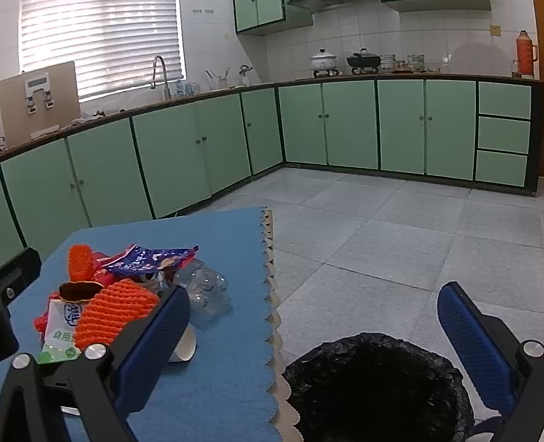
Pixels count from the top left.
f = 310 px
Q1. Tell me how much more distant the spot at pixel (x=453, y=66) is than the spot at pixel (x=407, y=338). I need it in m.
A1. Just about 1.03 m.

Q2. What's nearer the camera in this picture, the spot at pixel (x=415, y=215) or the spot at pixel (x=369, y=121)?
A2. The closer one is the spot at pixel (x=415, y=215).

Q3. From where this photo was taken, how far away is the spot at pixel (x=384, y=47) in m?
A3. About 2.19 m from the camera.

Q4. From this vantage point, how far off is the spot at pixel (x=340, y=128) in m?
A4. I'd say 2.26 m.

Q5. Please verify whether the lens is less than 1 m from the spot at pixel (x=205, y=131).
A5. no

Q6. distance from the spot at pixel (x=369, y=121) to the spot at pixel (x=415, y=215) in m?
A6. They're about 0.87 m apart.

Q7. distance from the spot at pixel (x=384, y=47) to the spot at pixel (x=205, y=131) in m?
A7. The distance is about 1.65 m.

